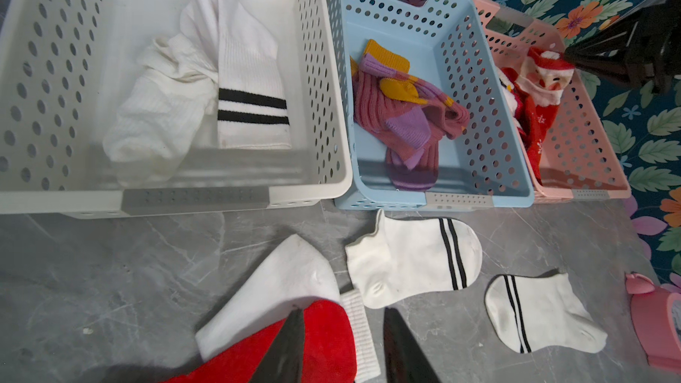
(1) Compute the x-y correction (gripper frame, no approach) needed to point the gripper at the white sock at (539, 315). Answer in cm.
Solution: 25.0 cm right / 21.0 cm down
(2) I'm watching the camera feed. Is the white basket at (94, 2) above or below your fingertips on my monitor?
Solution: above
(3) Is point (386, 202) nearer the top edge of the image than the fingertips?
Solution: yes
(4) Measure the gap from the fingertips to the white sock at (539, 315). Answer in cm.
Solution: 36.2 cm
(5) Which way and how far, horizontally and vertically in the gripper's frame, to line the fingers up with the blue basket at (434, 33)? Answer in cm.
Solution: 13.9 cm right / 9.9 cm up
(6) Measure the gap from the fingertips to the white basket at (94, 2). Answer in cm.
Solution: 32.4 cm
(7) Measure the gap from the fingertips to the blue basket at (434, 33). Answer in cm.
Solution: 43.4 cm
